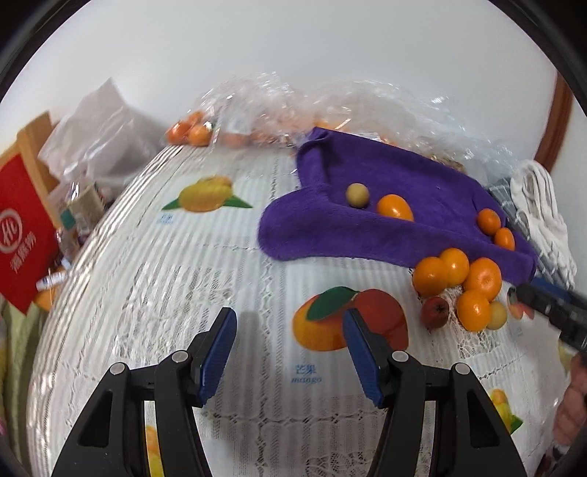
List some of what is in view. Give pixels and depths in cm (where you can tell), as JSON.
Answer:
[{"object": "purple towel", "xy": [422, 206], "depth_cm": 24.7}, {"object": "small red fruit", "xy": [435, 310], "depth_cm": 13.1}, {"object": "pale green fruit", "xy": [357, 195], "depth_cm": 20.6}, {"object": "red packet", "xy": [22, 228]}, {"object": "orange fruit", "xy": [395, 207], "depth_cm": 18.4}]

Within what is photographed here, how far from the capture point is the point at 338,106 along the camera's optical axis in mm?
301

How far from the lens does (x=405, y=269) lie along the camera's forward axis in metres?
0.176

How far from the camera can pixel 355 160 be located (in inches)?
11.70

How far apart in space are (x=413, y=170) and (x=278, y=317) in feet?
1.047

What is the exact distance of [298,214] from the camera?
0.157 m

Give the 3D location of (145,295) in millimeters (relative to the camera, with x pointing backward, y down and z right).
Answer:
(-131, 29, -100)

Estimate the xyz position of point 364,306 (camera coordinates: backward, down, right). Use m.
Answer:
(-0.148, 0.036, 0.052)

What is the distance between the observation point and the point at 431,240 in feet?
0.532

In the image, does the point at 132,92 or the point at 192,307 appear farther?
the point at 132,92

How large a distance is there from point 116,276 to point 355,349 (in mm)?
171

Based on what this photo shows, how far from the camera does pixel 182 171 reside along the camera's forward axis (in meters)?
0.238

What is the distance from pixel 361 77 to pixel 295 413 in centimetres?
48.2

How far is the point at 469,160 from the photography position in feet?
1.053

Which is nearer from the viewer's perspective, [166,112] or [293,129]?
[293,129]

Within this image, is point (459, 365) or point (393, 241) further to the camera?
point (393, 241)

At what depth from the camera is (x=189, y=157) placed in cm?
26.3

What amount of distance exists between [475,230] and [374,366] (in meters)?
0.289
